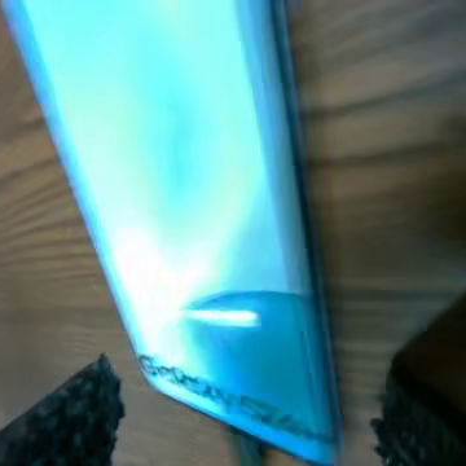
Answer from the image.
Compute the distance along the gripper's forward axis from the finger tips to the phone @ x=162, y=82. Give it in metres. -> 0.020 m
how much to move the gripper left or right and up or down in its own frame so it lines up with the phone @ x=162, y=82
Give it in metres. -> Left 0.020 m, up 0.063 m
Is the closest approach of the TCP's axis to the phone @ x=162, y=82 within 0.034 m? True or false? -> False
